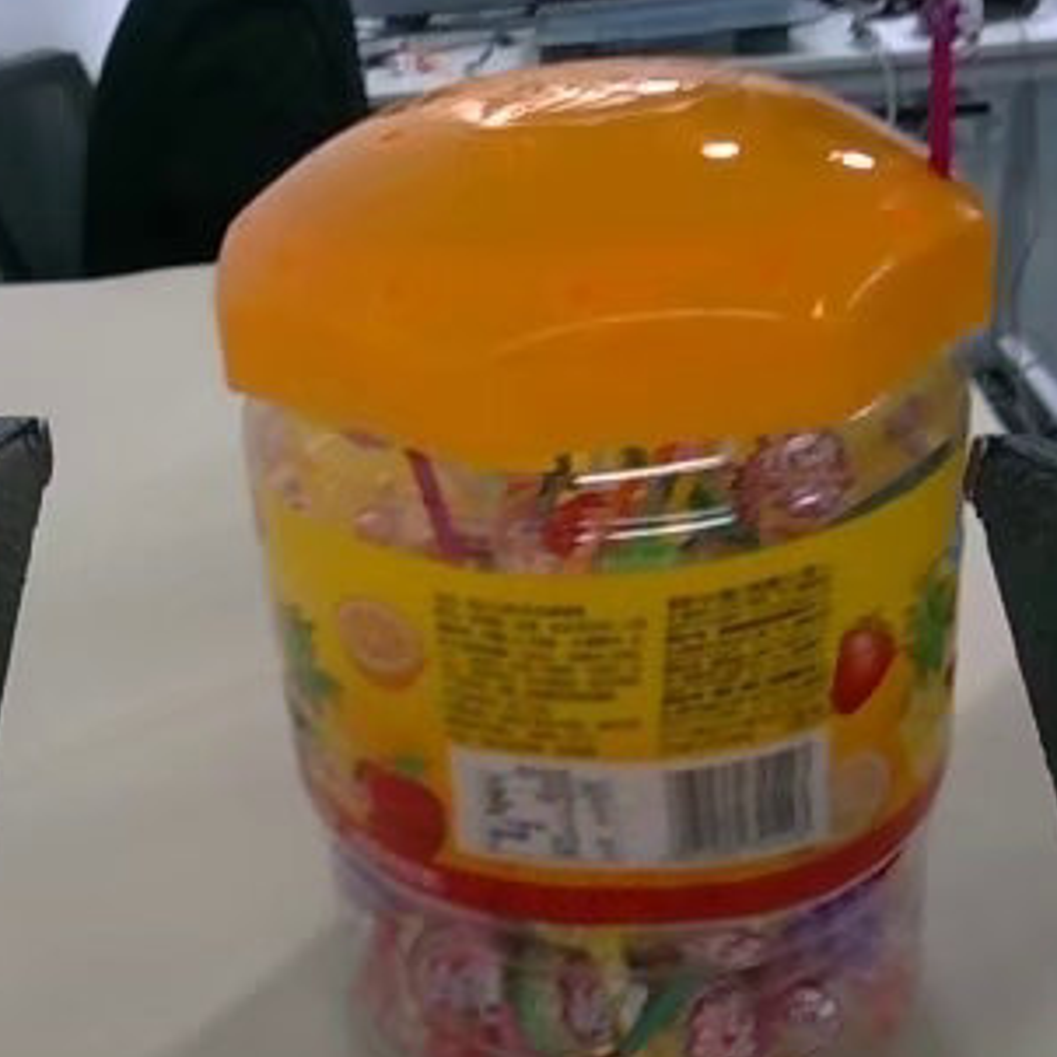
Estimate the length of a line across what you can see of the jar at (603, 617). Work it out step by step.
Real span ≈ 11.3 cm
Opposite edges: (271, 588), (954, 648)
Span in the image = √((954 - 271)² + (648 - 588)²) = 686 px
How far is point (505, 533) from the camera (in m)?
0.20
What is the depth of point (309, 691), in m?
0.24
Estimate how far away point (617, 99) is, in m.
0.22
